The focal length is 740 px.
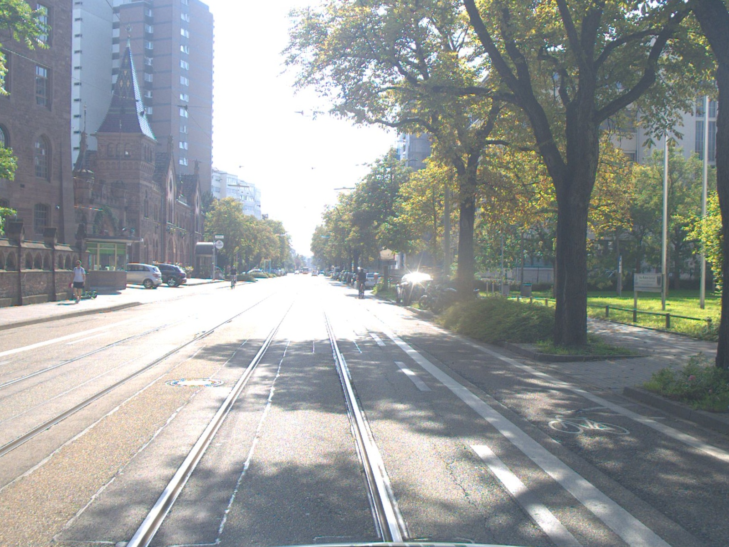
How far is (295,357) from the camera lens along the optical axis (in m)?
13.5

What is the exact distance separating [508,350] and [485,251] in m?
40.0

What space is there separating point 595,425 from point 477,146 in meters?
18.8

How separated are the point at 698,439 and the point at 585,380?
4.52m

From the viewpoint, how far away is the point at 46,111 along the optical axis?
42.6 metres

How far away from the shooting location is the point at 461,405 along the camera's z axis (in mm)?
8665

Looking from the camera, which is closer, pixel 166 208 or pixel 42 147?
pixel 42 147

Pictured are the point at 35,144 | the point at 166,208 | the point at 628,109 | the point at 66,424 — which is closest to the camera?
the point at 66,424

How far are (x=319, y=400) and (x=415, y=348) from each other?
6793 mm

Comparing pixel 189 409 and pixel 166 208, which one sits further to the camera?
pixel 166 208

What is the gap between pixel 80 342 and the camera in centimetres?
1584

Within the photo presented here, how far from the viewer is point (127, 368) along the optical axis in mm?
11670

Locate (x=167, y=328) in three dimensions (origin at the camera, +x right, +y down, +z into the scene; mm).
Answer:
(-5159, 1377, 19360)

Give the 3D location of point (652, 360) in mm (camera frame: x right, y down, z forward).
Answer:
(5390, 1560, 13751)

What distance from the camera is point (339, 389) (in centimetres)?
974

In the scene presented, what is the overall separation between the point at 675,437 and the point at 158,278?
4850cm

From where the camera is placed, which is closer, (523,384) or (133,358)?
(523,384)

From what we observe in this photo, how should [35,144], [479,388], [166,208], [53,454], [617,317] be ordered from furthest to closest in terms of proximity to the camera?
[166,208] → [35,144] → [617,317] → [479,388] → [53,454]

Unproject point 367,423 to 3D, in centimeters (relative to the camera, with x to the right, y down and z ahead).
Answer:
(3, 144, 742)

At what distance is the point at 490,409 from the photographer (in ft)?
28.1

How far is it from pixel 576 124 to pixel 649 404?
7933 mm

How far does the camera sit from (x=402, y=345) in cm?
1600

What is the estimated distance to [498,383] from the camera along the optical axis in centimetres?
1060
